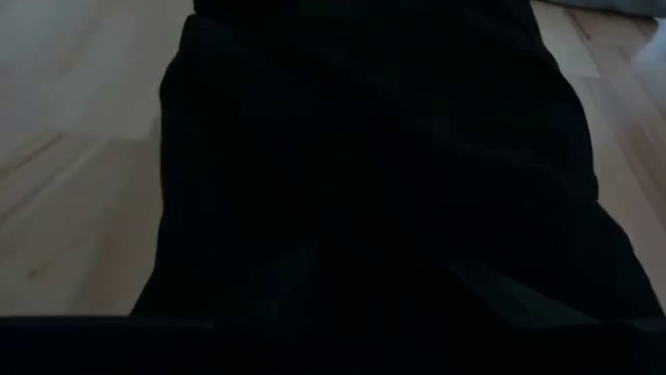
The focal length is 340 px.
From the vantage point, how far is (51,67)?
0.156 metres

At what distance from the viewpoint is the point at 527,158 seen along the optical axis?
132 mm

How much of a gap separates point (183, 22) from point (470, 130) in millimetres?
164

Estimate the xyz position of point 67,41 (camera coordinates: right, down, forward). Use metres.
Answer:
(-0.134, -0.074, 0.167)

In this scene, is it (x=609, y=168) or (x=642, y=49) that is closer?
(x=609, y=168)

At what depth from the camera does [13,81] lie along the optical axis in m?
0.148

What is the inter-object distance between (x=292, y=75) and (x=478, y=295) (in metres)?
0.120

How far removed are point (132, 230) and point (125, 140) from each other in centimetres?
4.4

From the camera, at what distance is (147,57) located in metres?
0.169

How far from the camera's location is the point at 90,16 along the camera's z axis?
0.179 meters

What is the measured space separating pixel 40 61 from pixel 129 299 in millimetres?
128

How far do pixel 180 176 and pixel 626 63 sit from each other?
1.010 feet

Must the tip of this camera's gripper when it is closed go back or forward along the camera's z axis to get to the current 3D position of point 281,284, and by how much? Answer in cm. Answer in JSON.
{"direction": "back", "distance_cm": 3.9}

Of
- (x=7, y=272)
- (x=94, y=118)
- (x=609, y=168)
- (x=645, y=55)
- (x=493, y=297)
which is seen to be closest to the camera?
(x=493, y=297)

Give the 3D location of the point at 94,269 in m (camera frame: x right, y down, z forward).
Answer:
(-0.081, 0.027, 0.113)

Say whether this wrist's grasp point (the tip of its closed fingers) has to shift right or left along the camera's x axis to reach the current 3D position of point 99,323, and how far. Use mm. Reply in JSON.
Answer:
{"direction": "left", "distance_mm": 35}

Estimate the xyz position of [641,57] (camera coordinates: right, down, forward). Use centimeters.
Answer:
(22.9, -9.9, 25.2)

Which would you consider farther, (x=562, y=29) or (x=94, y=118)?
(x=562, y=29)

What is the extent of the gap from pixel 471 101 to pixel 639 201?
0.108 m

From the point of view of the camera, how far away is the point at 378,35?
165 millimetres

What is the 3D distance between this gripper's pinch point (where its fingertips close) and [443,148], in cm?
5.2

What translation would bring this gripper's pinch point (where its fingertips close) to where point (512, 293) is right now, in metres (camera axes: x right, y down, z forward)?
(0.025, 0.002, -0.042)

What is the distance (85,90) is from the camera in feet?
0.500

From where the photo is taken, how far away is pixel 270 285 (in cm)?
7.0

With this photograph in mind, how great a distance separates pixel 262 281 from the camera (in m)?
0.072

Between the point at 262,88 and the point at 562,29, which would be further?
the point at 562,29

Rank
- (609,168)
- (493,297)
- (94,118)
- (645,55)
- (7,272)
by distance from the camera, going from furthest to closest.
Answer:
(645,55)
(609,168)
(94,118)
(7,272)
(493,297)
